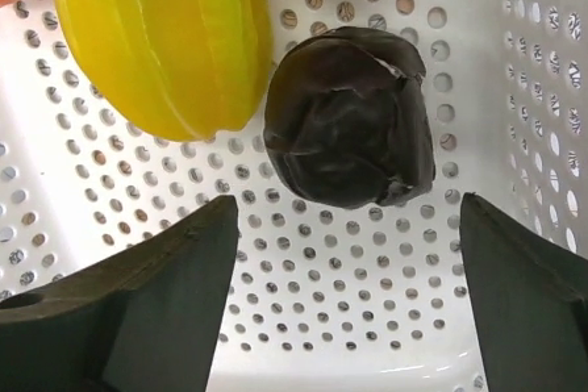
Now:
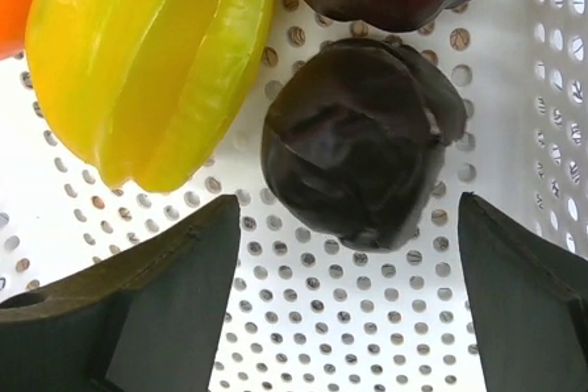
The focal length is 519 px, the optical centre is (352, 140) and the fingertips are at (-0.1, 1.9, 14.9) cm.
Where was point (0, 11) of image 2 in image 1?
out of view
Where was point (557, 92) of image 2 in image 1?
[519, 37]
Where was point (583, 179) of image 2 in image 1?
[545, 132]
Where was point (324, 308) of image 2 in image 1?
[320, 277]
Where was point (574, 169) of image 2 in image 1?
[538, 123]
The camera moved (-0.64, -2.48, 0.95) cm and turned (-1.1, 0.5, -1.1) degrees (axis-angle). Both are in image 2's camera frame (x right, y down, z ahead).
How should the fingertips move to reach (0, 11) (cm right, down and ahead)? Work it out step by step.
Match in image 1: out of view, so can't triangulate
Estimated depth ≈ 13.3 cm
Right of the camera ≈ -9.2 cm
Down from the camera ≈ -3.4 cm
From the fingertips = (right, down, depth) − fingertips = (-9.2, -3.4, 13.3) − (-0.1, 1.9, 14.9) = (-9.1, -5.3, -1.6) cm
Would the fingertips close on that exact spot? no
